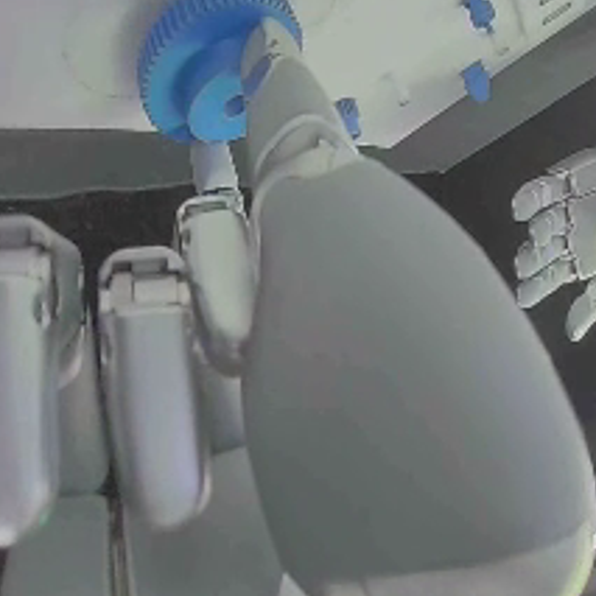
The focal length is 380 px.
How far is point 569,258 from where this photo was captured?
0.257 meters

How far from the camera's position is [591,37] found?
29.5 cm

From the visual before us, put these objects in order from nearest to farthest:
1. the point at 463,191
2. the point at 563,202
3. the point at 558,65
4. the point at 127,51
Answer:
the point at 127,51
the point at 563,202
the point at 558,65
the point at 463,191

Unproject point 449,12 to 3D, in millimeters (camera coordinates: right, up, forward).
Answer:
(85, 125, 174)

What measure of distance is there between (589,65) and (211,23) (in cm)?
58.4

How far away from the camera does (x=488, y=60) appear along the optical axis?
257 millimetres

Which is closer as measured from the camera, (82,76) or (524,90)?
(82,76)

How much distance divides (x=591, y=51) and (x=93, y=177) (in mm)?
549

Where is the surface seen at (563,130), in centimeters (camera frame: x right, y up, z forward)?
(53.5, 25.0, 60.7)

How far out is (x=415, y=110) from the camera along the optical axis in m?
0.303

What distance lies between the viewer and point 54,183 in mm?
183

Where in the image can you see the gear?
(216,51)

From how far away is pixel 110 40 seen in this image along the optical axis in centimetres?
11.0

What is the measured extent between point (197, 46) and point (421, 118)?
283 millimetres

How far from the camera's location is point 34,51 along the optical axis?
9.7 centimetres

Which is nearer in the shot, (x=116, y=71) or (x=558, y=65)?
(x=116, y=71)

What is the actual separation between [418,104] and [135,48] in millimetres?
247

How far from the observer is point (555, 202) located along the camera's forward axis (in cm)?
25.2
